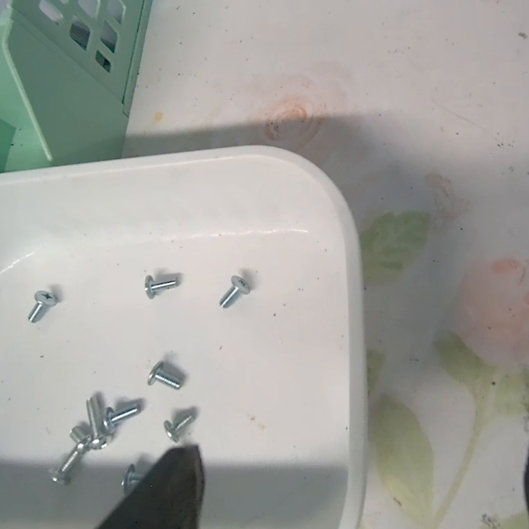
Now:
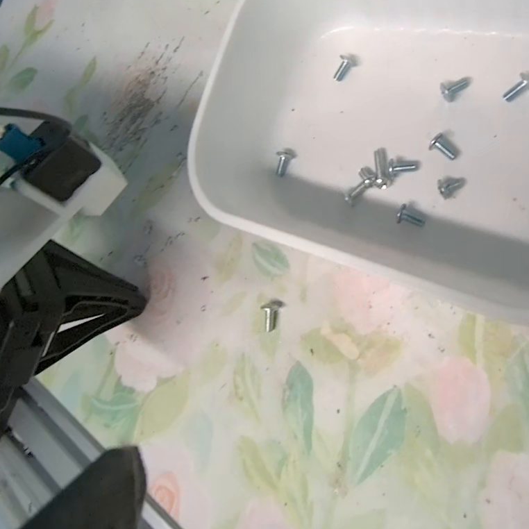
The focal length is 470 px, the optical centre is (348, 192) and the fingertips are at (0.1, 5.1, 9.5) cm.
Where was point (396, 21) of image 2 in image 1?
[92, 235]
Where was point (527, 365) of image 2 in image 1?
out of view
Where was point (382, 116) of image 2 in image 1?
[93, 351]
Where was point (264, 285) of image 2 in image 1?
out of view
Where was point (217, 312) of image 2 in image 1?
out of view
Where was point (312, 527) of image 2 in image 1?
out of view
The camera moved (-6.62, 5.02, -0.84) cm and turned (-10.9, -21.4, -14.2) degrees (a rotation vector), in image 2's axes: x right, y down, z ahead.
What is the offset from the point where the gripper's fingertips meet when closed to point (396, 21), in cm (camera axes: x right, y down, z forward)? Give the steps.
In image 1: (92, 235)
Lens distortion: small
Without the rotation = (92, 235) rotated by (10.9, 21.4, 14.2) degrees = (294, 108)
Disparity in x = 294 - 396 = -102 px
Pixels from centre = 294 - 348 = -54 px
Depth = (focal length * move right - pixels from centre * move ahead) / disparity = (470 * (-6.62) - (-54) * (-0.84)) / (-102) = (-3111.4 - 45.36) / (-102) = -3156.76 / (-102) = 30.9 cm
Right of the camera: about 3.2 cm
Down from the camera: about -10.6 cm
Offset = (right, down, depth) - fingertips = (3.2, -10.6, 30.9) - (0.1, 5.1, 9.5) = (3.1, -15.7, 21.4) cm
If I closed now, would that point be between the fingertips? no
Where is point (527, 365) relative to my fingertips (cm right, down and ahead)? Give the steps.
In image 1: out of view, so can't triangulate
Depth by eye: about 23.5 cm
Right of the camera: about 9.0 cm
Down from the camera: about 8.1 cm
Offset = (right, down, depth) - fingertips = (9.0, 8.1, 23.5) - (0.1, 5.1, 9.5) = (8.9, 3.0, 14.0) cm
If I closed now, would that point be between the fingertips? no
